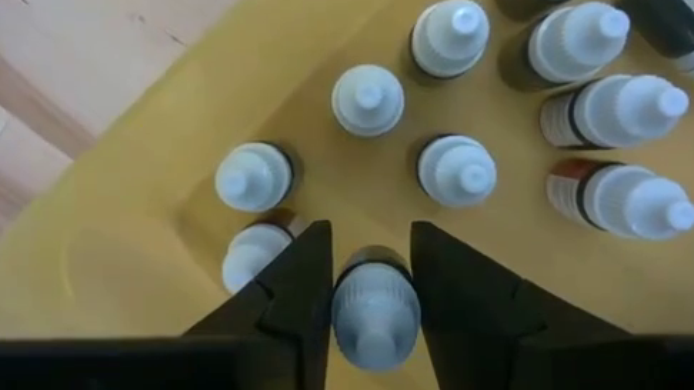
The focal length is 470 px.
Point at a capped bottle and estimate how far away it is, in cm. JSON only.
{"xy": [376, 307], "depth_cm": 8.2}
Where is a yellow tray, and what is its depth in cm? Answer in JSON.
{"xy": [154, 207], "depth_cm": 15.6}
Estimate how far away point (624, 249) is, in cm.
14.5
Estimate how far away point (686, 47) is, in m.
0.126
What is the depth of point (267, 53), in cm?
14.9
